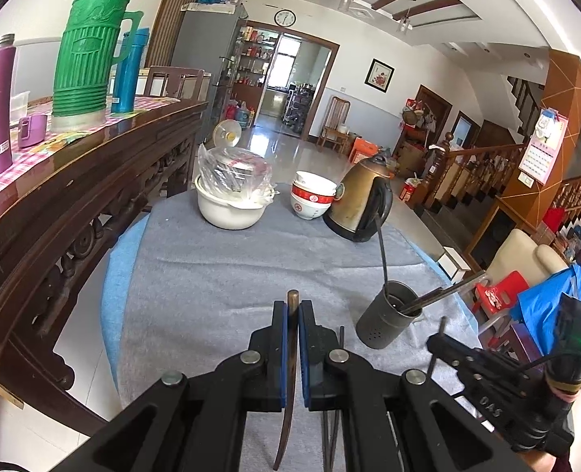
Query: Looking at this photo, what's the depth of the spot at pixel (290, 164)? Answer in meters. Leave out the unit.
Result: 3.09
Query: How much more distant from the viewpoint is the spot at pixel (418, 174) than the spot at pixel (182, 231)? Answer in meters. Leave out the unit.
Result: 3.62
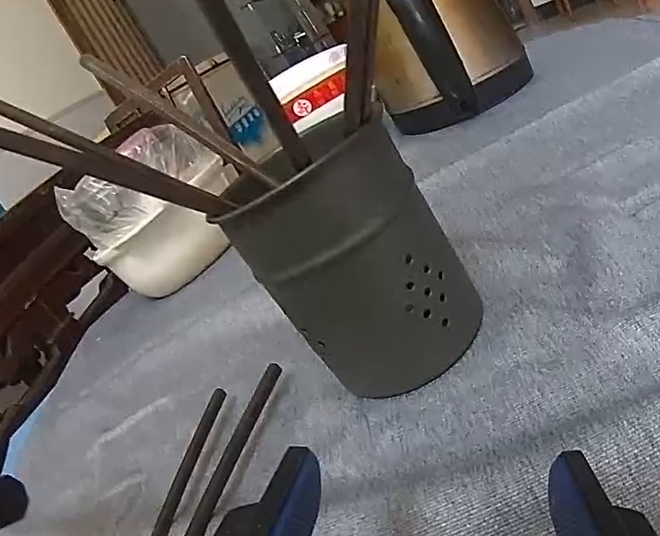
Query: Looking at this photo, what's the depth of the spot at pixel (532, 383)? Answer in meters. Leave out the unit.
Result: 0.18
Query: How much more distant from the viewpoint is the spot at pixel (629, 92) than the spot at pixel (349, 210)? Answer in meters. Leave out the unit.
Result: 0.15
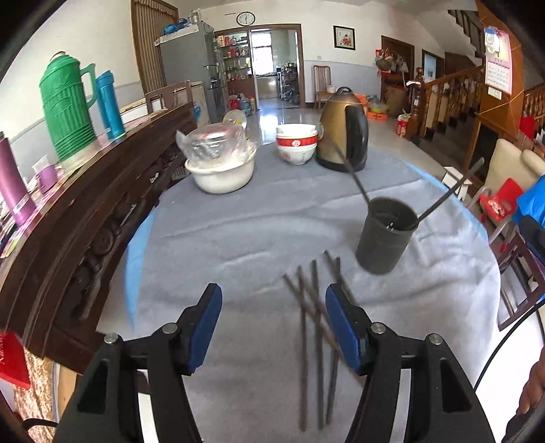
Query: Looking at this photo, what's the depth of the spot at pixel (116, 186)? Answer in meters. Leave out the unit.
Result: 0.37
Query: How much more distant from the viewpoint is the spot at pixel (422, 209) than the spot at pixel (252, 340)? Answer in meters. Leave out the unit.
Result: 0.16
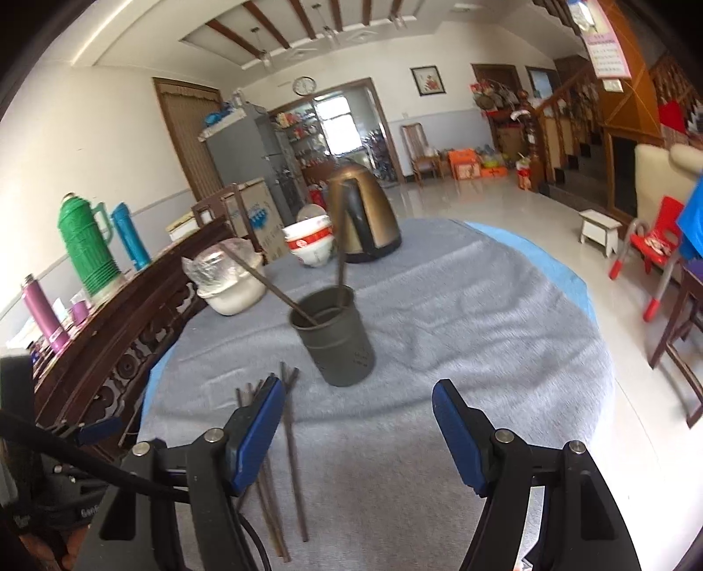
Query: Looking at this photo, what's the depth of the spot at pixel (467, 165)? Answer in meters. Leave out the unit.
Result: 3.45
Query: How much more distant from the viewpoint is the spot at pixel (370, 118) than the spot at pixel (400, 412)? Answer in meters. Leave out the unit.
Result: 3.53
